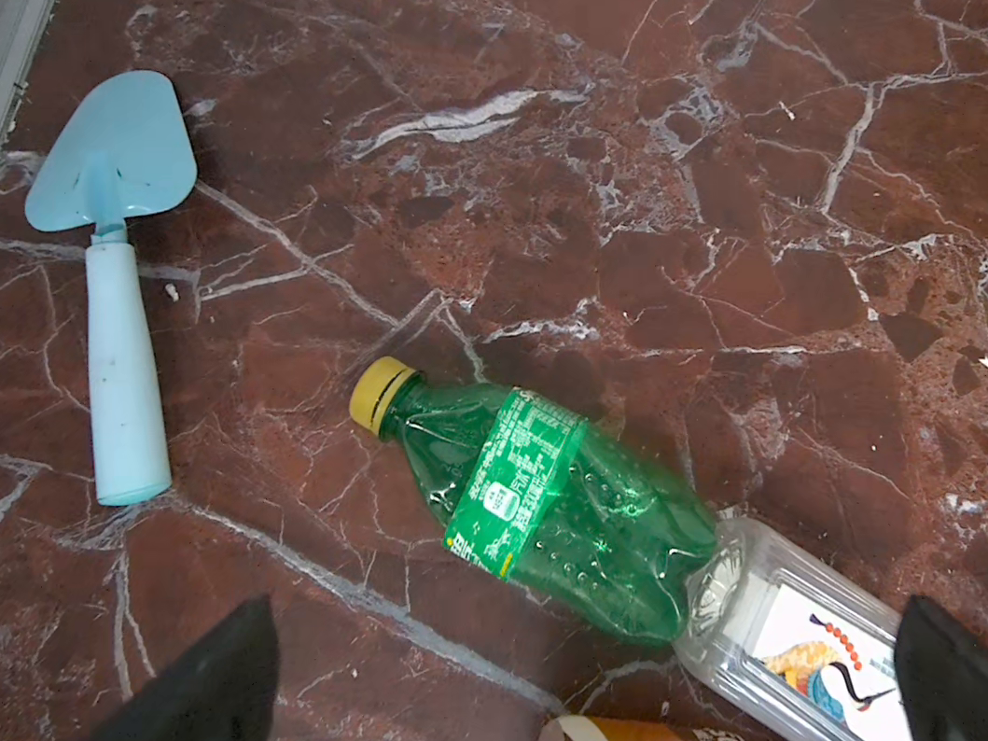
<question>Taking the top-left corner as the origin, which would have the maximum y pixel coordinate, the blue trowel or the green bottle seen at (555, 509)?</question>
<answer>the green bottle</answer>
<question>When shrinking the frame from the left edge only, which survives the crop longest, the blue trowel or the green bottle seen at (555, 509)?</question>
<answer>the green bottle</answer>
<question>If the arm must grab whichever item is horizontally nearer the right edge of the image, which does it take, the green bottle seen at (555, 509) or the blue trowel?</question>
<answer>the green bottle</answer>
<question>If a printer prints this photo starting from its bottom edge, which of the green bottle seen at (555, 509) or the blue trowel gets printed first?</question>
<answer>the green bottle</answer>
